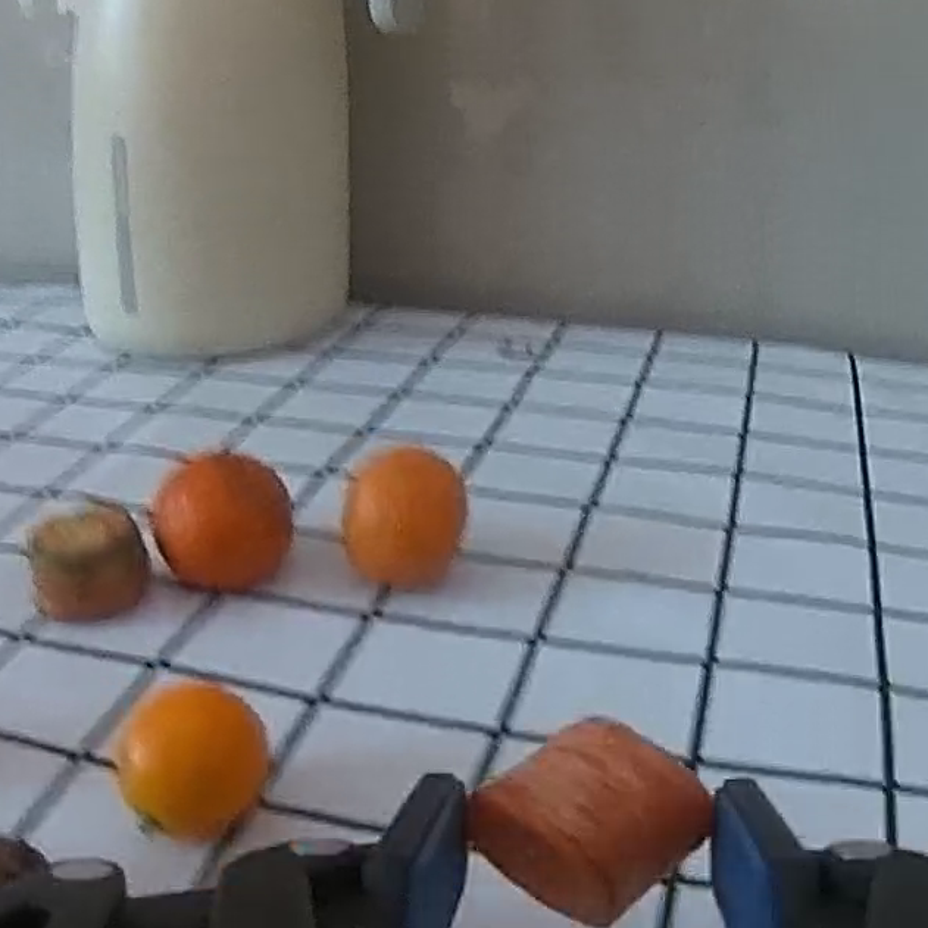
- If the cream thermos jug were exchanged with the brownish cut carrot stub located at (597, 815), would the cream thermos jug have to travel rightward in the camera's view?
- yes
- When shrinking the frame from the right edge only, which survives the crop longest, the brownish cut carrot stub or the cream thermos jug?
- the cream thermos jug
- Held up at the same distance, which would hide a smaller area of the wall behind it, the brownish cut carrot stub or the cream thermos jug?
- the brownish cut carrot stub
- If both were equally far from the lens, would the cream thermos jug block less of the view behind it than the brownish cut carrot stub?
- no
